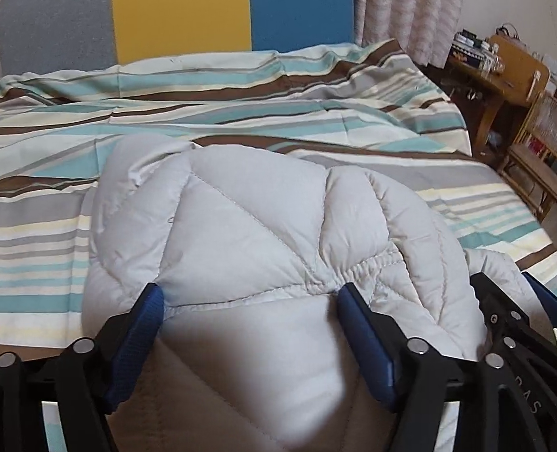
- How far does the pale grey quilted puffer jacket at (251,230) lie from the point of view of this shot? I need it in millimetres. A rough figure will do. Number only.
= 126
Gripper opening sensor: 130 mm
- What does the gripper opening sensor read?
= 130 mm
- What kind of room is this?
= A bedroom
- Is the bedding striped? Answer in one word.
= Yes
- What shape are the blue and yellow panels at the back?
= Rectangular
